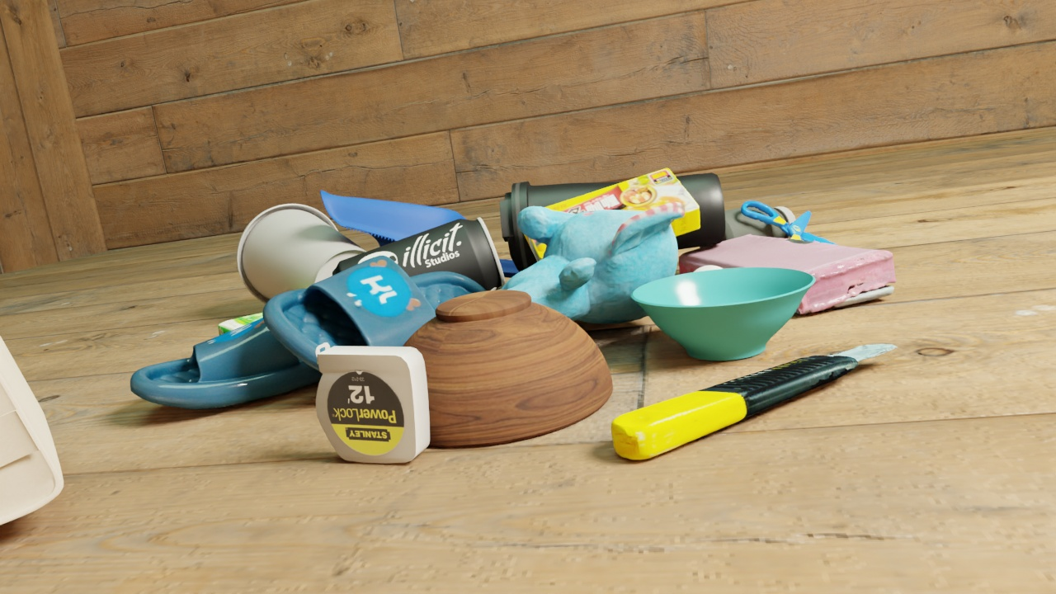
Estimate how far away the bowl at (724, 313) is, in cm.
52.2
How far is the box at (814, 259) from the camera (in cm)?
69.3
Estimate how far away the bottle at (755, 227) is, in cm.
85.8
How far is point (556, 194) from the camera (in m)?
0.732
